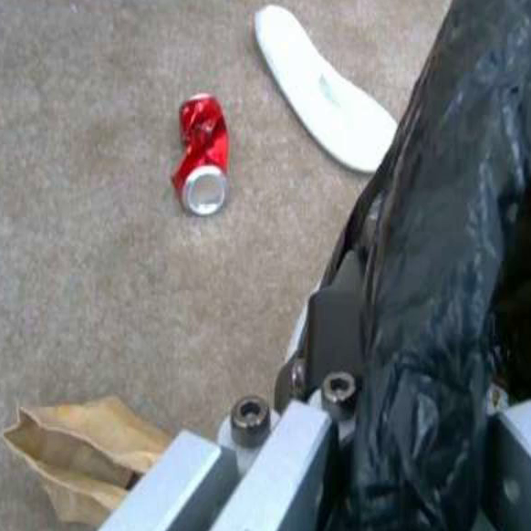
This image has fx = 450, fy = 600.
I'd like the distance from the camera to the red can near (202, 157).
About 53.8 cm from the camera.

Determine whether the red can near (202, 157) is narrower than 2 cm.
no

